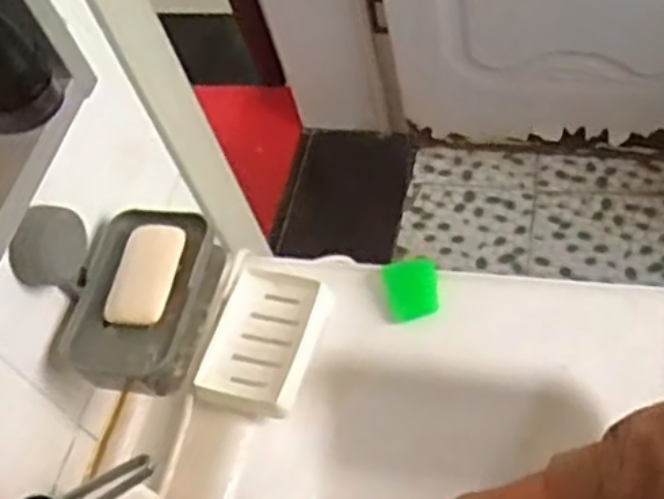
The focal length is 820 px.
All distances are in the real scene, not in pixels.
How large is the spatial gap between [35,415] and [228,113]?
1.439 meters

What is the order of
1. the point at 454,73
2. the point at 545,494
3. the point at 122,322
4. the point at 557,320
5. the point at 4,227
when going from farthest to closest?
1. the point at 454,73
2. the point at 557,320
3. the point at 122,322
4. the point at 545,494
5. the point at 4,227

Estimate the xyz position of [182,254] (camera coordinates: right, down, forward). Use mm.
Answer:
(-116, 3, 663)

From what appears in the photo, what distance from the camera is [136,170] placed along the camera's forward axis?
0.726 m

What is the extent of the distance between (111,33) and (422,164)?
1218 millimetres

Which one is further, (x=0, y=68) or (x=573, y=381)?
(x=573, y=381)

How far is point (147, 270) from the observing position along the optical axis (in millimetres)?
659

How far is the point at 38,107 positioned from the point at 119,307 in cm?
25.2

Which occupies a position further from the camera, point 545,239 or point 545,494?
point 545,239

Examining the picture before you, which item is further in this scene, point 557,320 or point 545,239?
point 545,239

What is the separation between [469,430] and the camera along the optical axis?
2.402ft

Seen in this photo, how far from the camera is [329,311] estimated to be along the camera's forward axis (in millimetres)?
746

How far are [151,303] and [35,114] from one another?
243mm

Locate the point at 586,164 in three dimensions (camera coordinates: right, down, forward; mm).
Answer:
(554, -184, 1730)

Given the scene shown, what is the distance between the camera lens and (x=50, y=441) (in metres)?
0.656

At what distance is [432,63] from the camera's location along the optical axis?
160.1 centimetres

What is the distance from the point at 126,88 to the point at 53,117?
293mm

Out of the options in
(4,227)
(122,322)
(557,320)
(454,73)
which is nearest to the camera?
(4,227)

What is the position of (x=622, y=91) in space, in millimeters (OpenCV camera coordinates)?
(583, -316, 1575)

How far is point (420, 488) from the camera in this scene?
759mm

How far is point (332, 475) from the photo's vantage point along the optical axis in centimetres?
76.3

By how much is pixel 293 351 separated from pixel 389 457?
0.429ft

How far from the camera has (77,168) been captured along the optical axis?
65.9cm
